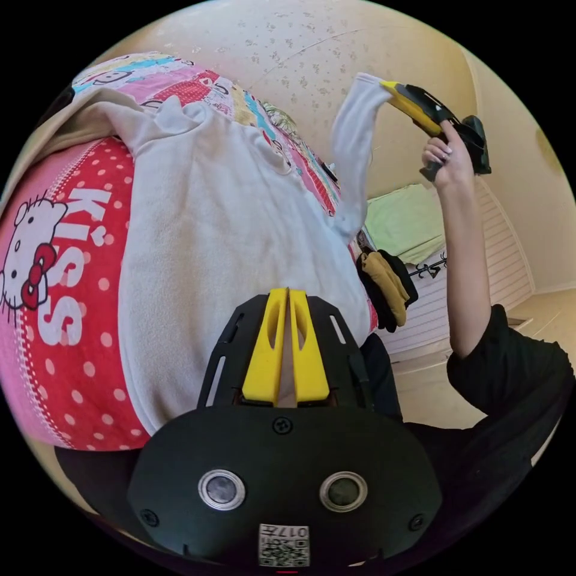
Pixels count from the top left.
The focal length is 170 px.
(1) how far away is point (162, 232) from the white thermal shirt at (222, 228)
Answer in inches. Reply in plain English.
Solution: The white thermal shirt at (222, 228) and point (162, 232) are 2.3 in apart.
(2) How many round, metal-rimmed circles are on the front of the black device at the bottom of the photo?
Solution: Two
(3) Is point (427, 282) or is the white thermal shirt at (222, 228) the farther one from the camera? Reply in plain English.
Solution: Depth comparison of point (427, 282) and the white thermal shirt at (222, 228): the farther is point (427, 282).
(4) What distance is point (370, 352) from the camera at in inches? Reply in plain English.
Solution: The camera sees point (370, 352) at a depth of 20.0 in.
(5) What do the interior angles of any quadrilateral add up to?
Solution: They add up to 360 degrees.
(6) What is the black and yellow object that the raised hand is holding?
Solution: It is a hand-held gripper with yellow jaws.
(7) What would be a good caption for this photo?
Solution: A person uses hand-held grippers to handle a piece of clothing on a bed with a cartoon-patterned cover.
